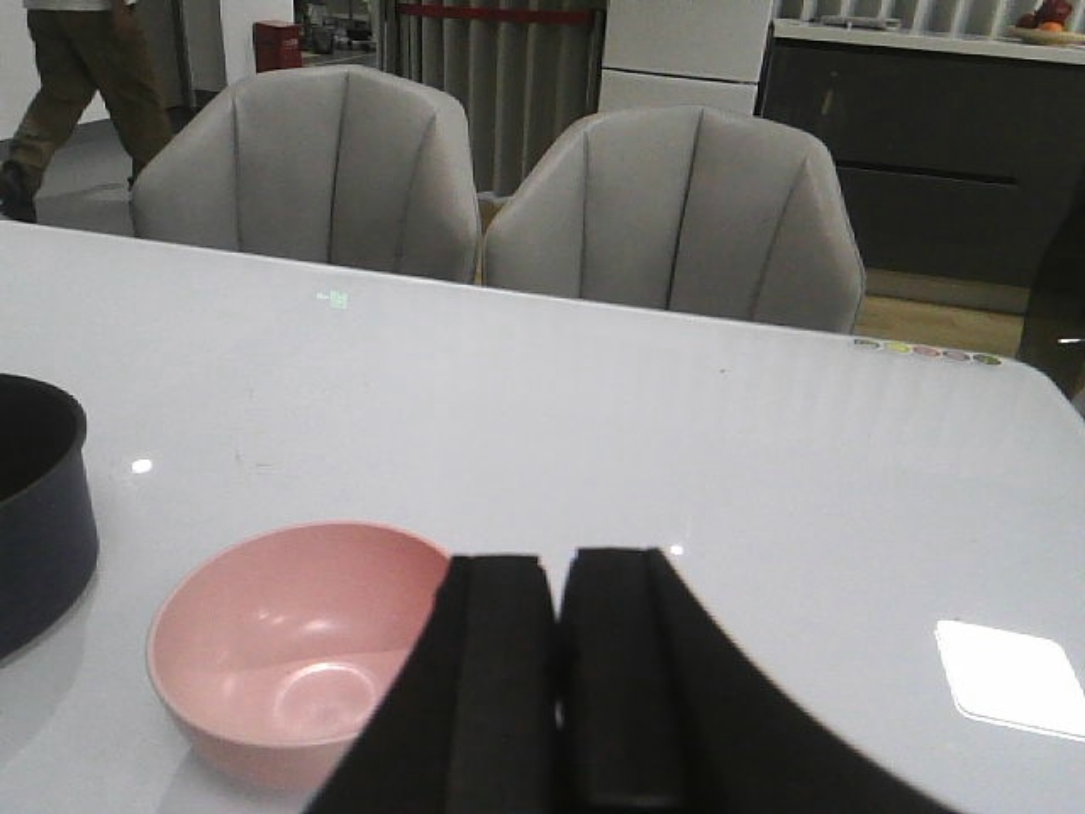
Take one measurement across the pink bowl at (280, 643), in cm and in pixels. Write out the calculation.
Real span ~ 13.0 cm
Edge pixels: (203, 755), (358, 523)
Span in pixels = sqrt((358 - 203)**2 + (755 - 523)**2) = 279 px
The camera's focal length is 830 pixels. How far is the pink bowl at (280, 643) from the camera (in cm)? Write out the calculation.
Distance from the camera = focal length * real span / span in pixels = 830 * 13.0 / 279 = 38.7 cm
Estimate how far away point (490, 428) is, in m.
0.632
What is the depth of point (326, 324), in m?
0.791
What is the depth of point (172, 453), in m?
0.573
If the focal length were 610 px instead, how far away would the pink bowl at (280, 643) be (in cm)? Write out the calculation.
Distance from the camera = focal length * real span / span in pixels = 610 * 13.0 / 279 = 28.4 cm
